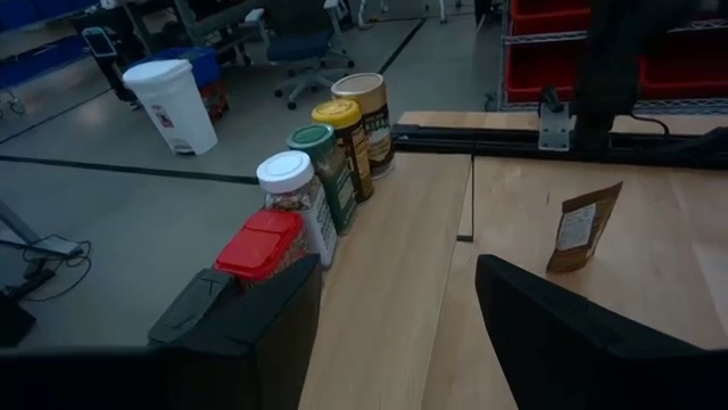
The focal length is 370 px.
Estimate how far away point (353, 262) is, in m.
0.347
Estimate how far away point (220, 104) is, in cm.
312.5
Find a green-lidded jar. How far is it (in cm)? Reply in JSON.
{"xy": [312, 140], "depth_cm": 32.0}
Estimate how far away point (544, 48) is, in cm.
178.1
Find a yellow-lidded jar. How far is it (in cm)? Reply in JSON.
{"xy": [337, 113], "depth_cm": 36.3}
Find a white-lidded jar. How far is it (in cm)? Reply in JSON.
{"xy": [291, 187], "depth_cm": 28.6}
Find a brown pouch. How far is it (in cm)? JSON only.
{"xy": [585, 210], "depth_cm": 40.8}
